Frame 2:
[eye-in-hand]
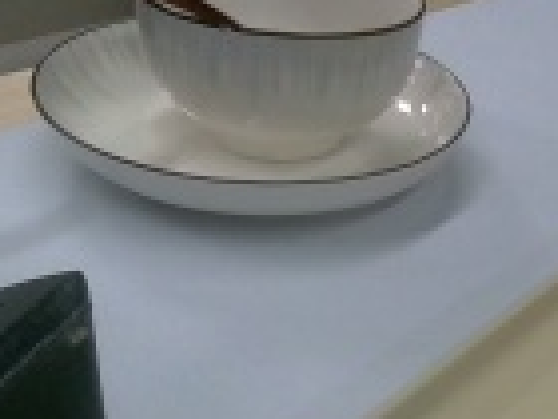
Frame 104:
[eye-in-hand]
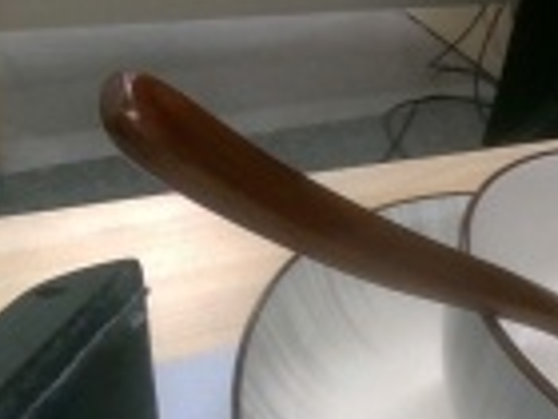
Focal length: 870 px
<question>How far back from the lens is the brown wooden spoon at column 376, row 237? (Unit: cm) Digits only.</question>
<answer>12.9</answer>
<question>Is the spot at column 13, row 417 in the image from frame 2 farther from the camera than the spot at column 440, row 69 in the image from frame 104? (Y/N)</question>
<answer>N</answer>
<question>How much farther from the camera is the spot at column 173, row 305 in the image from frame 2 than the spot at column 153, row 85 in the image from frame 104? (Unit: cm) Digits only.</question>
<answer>17.9</answer>
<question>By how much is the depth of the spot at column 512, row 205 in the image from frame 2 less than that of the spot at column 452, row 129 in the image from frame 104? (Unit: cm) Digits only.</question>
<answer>160.3</answer>
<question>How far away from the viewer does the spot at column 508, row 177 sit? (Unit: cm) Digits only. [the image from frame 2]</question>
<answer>37.9</answer>
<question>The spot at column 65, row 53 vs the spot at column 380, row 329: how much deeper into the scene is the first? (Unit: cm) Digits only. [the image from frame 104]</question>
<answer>142.3</answer>
